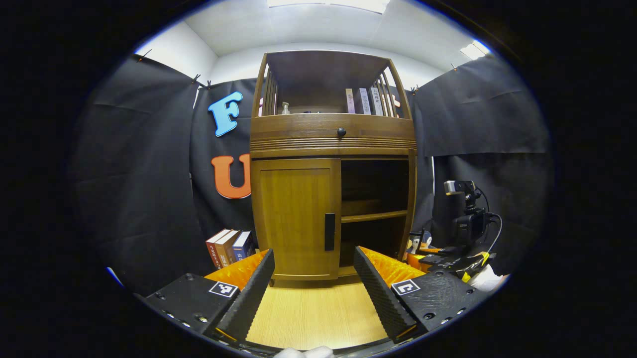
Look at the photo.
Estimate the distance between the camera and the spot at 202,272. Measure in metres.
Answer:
0.680 m.
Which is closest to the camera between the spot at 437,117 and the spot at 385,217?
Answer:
The spot at 385,217.
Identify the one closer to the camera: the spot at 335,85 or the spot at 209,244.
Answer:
The spot at 209,244.
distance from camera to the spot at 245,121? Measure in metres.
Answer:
0.844 m.
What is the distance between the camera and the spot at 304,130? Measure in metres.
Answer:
0.440 m.
